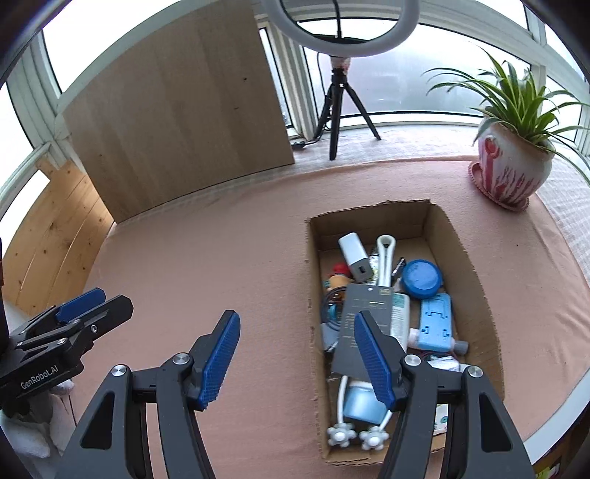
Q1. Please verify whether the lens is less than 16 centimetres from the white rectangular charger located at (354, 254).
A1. No

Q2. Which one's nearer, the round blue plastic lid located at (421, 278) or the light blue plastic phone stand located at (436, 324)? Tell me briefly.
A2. That would be the light blue plastic phone stand.

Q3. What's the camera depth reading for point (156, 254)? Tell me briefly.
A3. Roughly 39.8 centimetres from the viewpoint.

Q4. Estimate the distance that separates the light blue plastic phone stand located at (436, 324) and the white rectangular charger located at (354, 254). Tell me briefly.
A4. It comes to 11.5 centimetres.

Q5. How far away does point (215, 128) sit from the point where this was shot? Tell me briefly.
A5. Looks like 38.4 centimetres.

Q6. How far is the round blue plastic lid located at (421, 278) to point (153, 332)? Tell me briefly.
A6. The distance is about 38.8 centimetres.

